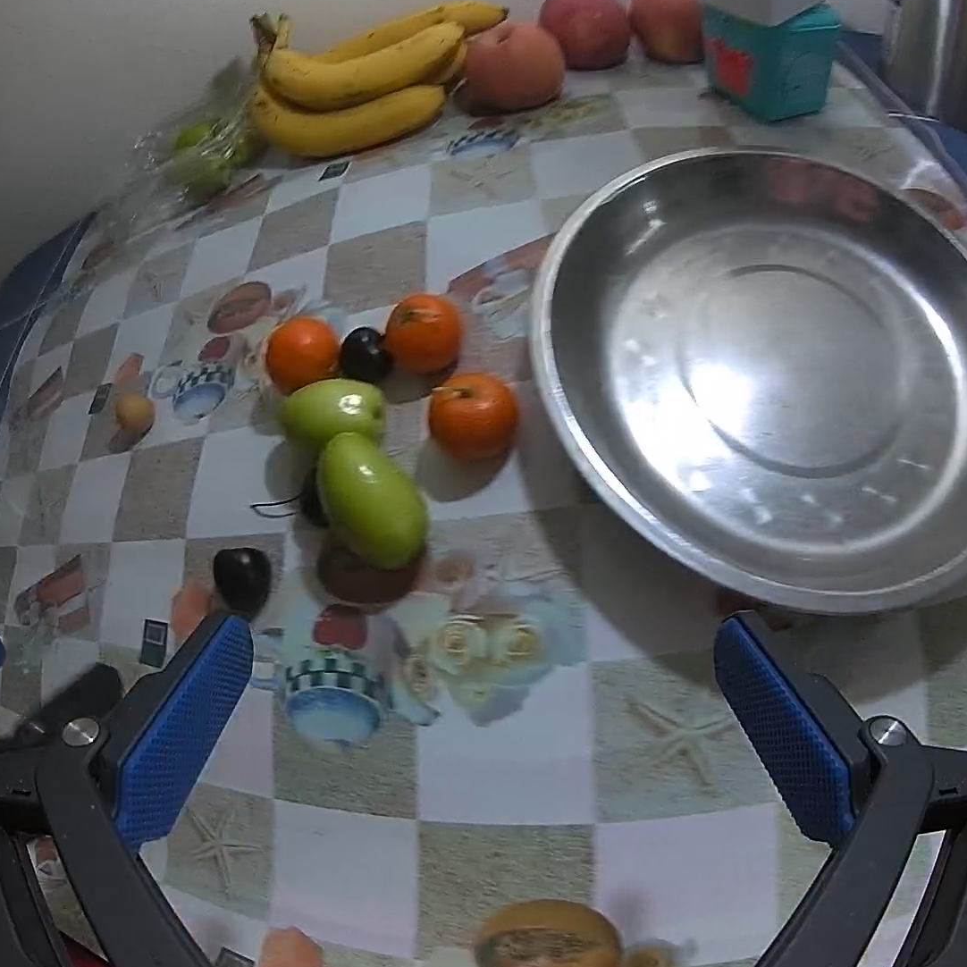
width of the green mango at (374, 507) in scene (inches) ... 1.4
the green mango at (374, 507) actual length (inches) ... 2.1
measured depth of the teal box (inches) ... 9.8
